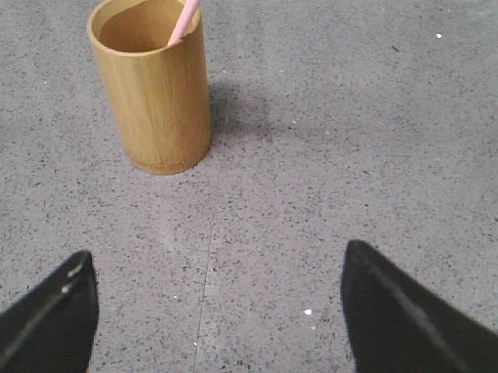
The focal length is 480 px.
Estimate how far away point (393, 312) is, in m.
0.086
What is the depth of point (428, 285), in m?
0.335
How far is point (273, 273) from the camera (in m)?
0.345
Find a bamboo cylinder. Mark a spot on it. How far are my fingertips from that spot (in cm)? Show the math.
Where the fingertips would meet: at (227, 282), depth ≈ 11.7 cm
Bamboo cylinder: at (154, 81), depth ≈ 32.4 cm
Ahead = object depth − fingertip depth = 32.4 − 11.7 = 20.7 cm
Right of the fingertips ≈ -4.4 cm
Down from the fingertips ≈ -7.9 cm
Total distance = √(ahead² + right² + down²) = √(20.7² + (-4.4)² + (-7.9)²) = 22.6 cm
